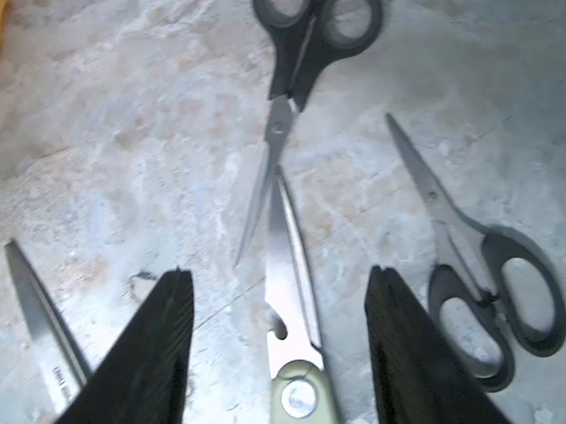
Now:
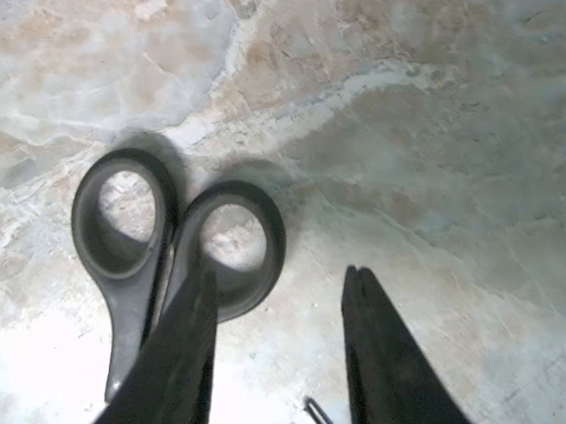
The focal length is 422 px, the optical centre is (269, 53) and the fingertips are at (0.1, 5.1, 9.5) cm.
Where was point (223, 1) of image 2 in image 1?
out of view
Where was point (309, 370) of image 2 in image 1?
[389, 97]
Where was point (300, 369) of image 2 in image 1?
[384, 96]
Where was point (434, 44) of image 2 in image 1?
out of view
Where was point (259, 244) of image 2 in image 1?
[363, 22]
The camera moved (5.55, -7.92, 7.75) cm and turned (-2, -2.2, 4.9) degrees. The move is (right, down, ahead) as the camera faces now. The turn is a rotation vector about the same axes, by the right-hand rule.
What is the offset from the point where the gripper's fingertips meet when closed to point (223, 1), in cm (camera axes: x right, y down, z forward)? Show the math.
Match in image 1: out of view, so can't triangulate
Depth ~ 13.3 cm
Right of the camera = (x - centre x) * depth / focal length = (223 - 269) * 13.3 / 422 = -1.4 cm
Down from the camera = (y - centre y) * depth / focal length = (1 - 53) * 13.3 / 422 = -1.6 cm
Offset = (right, down, depth) - fingertips = (-1.4, -1.6, 13.3) - (0.1, 5.1, 9.5) = (-1.5, -6.7, 3.8) cm
Between the fingers? no
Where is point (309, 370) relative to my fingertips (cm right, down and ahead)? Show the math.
Match in image 1: (389, 97)
Lens distortion: small
With the camera's turn undone = (389, 97) rotated by (2, 2.2, -4.9) degrees = (409, 71)
Parallax in y = 71 - 370 = -299 px
Pixels from centre = 71 - 53 = 18 px
Depth = (focal length * move down - pixels from centre * move ahead) / parallax = (422 * (-7.92) - 18 * 7.75) / (-299) = (-3342.24 - 139.5) / (-299) = -3481.74 / (-299) = 11.6 cm
Right of the camera ~ 1.1 cm
Down from the camera ~ 8.2 cm
Offset = (right, down, depth) - fingertips = (1.1, 8.2, 11.6) - (0.1, 5.1, 9.5) = (1.0, 3.1, 2.1) cm
Between the fingers? no
